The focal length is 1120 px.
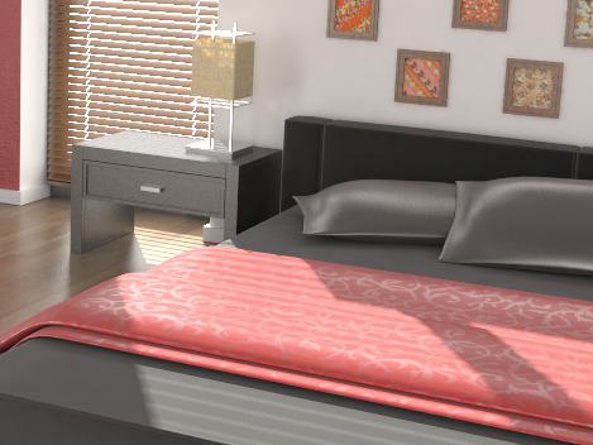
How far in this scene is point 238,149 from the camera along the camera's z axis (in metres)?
4.20

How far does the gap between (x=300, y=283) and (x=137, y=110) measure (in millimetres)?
2221

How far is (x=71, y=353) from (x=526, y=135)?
2137 millimetres

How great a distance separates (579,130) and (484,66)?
409 millimetres

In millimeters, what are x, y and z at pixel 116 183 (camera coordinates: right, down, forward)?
(-674, -146, 4214)

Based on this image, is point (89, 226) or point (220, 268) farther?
point (89, 226)

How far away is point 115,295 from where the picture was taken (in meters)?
2.70

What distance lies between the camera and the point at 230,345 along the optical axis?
7.98ft

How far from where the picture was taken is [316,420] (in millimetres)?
2182

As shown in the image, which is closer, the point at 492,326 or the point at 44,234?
the point at 492,326

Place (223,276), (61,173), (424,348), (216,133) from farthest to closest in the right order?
(61,173)
(216,133)
(223,276)
(424,348)

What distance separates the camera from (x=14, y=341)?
264cm

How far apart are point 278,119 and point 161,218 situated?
0.86 m

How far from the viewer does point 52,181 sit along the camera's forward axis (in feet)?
16.9

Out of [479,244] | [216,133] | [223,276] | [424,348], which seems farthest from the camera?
[216,133]

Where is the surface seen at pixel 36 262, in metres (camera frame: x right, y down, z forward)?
(-0.97, 0.15, 4.20)

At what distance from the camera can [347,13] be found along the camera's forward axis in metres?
4.19

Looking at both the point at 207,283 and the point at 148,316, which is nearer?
the point at 148,316

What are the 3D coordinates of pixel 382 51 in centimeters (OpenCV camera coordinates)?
(32, -64, 417)

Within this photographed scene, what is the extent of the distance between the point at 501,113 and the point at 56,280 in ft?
5.59

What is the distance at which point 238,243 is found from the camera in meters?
3.41

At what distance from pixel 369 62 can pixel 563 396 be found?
2200mm

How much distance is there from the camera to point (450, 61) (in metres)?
4.08
